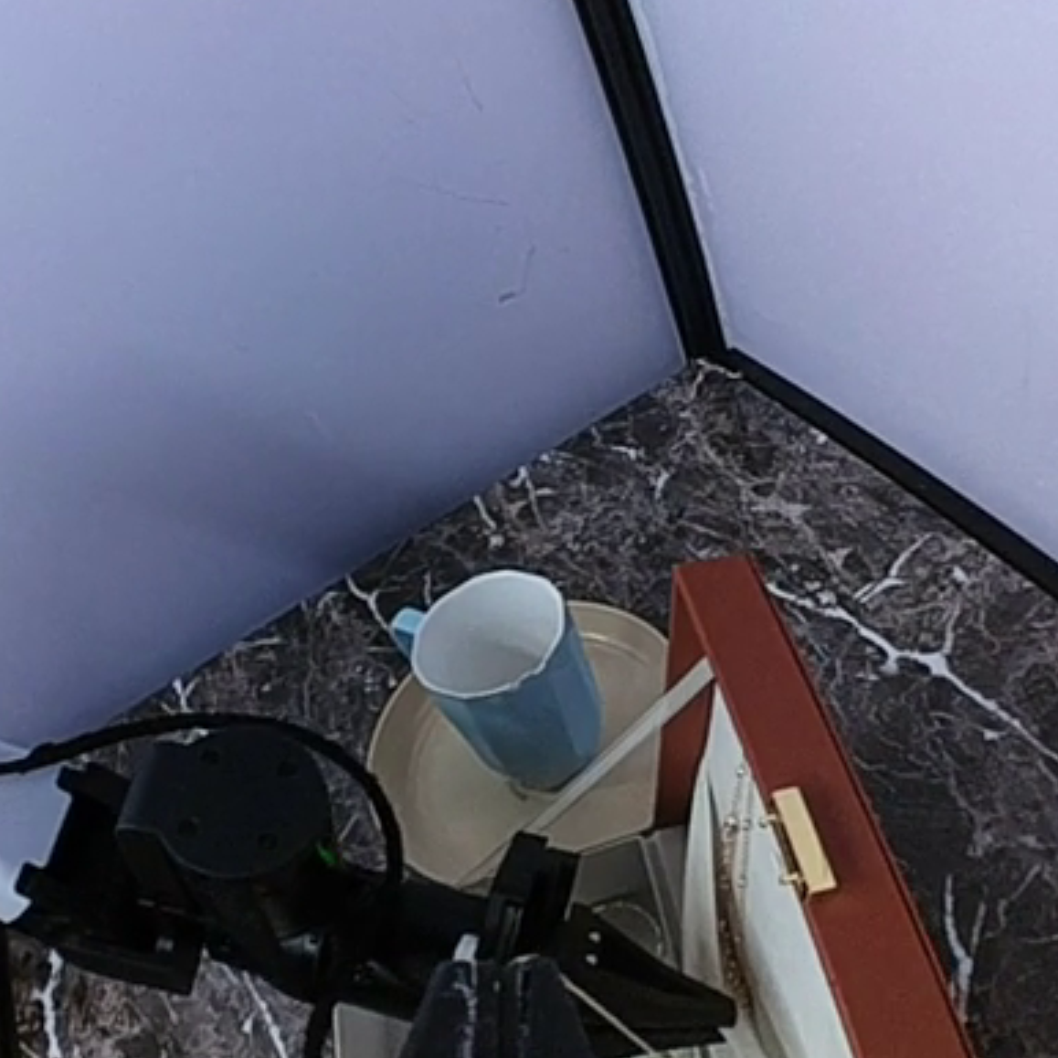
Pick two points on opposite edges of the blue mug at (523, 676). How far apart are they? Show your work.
True span ≈ 7.6 cm
Endpoints: (448, 714), (583, 647)
Span in pixels = sqrt((583 - 448)^2 + (714 - 647)^2) = 151 px
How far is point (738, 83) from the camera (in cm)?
56.2
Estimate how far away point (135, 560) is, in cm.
70.6
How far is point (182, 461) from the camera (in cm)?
68.4
